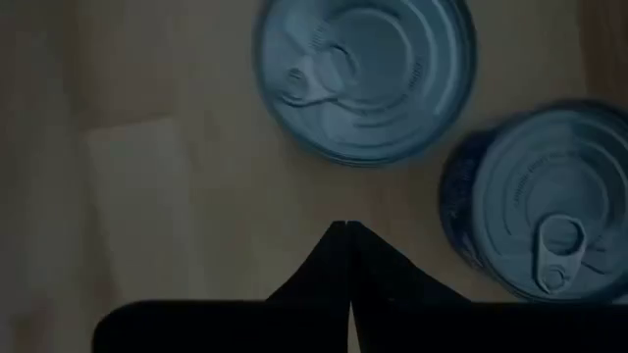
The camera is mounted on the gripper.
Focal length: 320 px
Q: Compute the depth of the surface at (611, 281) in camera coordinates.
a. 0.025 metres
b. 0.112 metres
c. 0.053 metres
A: b. 0.112 metres
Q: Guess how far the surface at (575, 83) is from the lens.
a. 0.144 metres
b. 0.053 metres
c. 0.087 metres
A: a. 0.144 metres
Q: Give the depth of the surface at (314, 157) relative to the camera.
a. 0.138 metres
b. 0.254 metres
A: a. 0.138 metres
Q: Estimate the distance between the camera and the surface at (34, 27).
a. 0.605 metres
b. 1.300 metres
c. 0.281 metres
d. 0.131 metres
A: d. 0.131 metres
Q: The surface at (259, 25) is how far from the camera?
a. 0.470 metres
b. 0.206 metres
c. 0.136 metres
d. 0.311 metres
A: c. 0.136 metres
